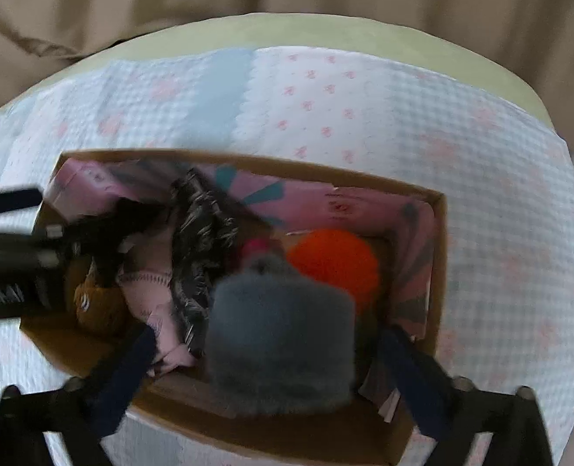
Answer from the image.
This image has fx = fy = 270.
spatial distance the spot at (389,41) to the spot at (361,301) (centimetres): 39.2
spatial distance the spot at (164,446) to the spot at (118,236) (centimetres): 22.7
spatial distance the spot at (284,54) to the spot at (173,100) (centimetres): 16.4
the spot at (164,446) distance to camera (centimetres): 19.7
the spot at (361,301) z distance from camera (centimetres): 17.7
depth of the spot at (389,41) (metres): 0.319
